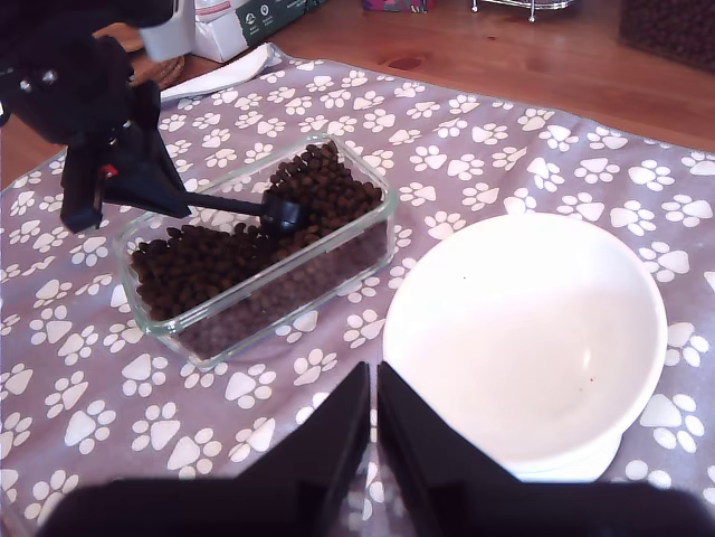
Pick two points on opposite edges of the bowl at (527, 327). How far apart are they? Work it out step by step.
Real size: about 12.8 cm
Edge pixels: (427, 254), (640, 412)
Size in the image = sqrt((640 - 427)^2 + (412 - 254)^2) = 265 px
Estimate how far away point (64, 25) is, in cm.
24.3
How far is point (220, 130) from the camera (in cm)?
55.8
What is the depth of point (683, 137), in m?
0.42
